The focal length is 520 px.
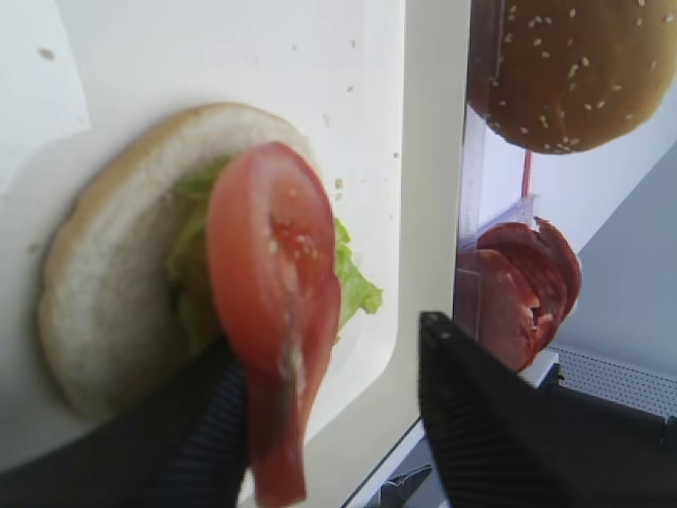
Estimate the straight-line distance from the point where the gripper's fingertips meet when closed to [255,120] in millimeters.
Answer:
60

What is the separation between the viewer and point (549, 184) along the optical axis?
1.415 ft

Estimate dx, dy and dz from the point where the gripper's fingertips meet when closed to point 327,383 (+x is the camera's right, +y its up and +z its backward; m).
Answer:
(-0.006, -0.033, -0.085)

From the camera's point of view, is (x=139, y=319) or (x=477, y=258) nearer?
(x=139, y=319)

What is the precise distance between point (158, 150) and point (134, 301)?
0.032 metres

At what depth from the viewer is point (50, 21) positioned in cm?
10.2

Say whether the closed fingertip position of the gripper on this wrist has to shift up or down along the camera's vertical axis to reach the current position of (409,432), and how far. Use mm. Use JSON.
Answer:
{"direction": "down", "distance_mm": 58}

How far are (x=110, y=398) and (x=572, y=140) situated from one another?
19.0cm

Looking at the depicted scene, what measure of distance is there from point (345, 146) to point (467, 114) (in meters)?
0.058

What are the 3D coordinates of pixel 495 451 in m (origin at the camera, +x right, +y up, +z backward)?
(0.021, -0.030, -0.070)

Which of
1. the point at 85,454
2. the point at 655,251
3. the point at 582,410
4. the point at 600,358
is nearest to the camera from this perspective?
the point at 85,454

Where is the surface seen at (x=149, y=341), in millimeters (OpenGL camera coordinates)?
(-42, -25, -116)

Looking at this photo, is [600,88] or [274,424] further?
[600,88]

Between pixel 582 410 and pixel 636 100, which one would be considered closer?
pixel 636 100

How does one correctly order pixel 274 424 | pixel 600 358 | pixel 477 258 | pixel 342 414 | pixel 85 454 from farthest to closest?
pixel 600 358
pixel 477 258
pixel 342 414
pixel 274 424
pixel 85 454

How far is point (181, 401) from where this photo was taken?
79mm

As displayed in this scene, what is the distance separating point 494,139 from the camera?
31.3 cm

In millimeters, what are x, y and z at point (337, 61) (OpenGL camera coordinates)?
(-1, 57, -176)

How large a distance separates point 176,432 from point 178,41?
0.092 m

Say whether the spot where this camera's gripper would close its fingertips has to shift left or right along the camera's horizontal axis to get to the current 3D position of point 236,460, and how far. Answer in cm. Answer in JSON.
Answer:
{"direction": "left", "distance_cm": 2.0}

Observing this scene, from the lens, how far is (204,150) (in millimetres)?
118

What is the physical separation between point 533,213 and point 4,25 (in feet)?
1.183

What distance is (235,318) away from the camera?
0.099 m

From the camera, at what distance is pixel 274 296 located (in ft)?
0.333

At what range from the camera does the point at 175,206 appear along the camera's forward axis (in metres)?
0.113

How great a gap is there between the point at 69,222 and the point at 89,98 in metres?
0.027

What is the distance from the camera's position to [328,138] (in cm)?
17.9
